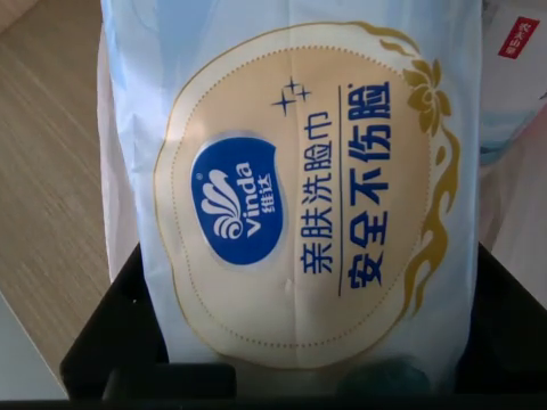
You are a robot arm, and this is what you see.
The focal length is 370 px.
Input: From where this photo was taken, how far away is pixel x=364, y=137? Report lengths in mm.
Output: 66
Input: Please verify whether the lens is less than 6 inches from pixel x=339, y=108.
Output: Yes.
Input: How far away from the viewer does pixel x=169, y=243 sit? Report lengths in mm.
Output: 74
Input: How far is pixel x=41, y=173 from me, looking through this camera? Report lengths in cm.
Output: 31.3
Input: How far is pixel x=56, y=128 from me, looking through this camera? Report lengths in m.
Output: 0.327
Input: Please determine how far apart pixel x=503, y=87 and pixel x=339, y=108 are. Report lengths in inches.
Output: 4.5
